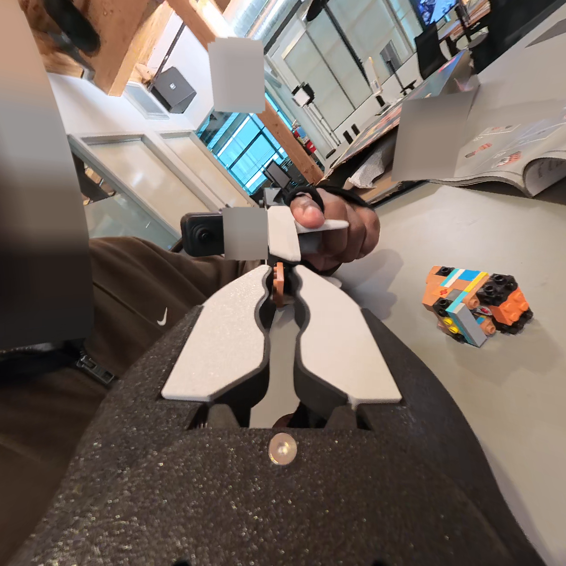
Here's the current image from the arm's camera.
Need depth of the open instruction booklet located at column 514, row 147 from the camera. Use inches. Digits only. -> 9.3
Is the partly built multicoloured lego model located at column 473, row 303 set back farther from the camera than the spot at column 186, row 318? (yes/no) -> Yes.
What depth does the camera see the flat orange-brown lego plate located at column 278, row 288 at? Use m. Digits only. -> 0.123
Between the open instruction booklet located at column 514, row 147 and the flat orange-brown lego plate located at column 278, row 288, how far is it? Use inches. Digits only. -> 11.5
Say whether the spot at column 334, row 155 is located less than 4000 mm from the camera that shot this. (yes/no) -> Yes.
